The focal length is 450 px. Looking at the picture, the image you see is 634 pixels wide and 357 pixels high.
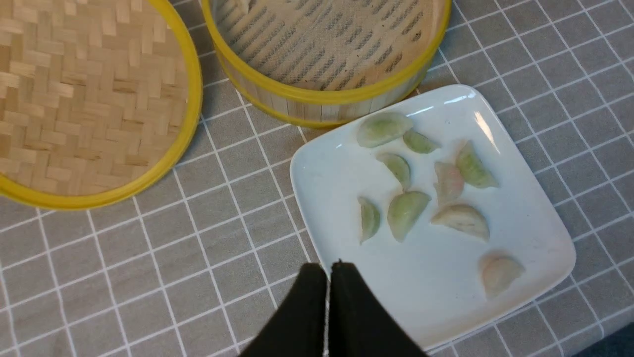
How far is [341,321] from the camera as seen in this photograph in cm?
9.0

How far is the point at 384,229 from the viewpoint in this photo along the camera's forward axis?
462mm

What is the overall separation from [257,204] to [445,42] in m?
0.29

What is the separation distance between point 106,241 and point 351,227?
25.1 cm

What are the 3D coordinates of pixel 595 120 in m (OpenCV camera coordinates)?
(0.313, -0.072, 0.510)

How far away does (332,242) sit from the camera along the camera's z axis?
0.46 metres

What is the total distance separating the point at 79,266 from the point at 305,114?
0.903ft

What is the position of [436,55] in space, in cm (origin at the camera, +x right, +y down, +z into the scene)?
(13.9, -15.2, 53.2)

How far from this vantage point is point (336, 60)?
497 mm

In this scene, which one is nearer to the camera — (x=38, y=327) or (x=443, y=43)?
(x=38, y=327)

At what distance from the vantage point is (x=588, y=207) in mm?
480

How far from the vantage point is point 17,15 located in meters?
0.47

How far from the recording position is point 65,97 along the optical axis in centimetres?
48.2

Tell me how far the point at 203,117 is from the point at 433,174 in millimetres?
261

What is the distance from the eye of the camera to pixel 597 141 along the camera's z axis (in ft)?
1.65

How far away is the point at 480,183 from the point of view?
0.47 meters

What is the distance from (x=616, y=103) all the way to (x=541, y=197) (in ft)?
0.54

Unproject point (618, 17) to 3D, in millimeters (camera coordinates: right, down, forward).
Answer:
(370, -206, 552)

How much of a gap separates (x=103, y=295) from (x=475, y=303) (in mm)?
367
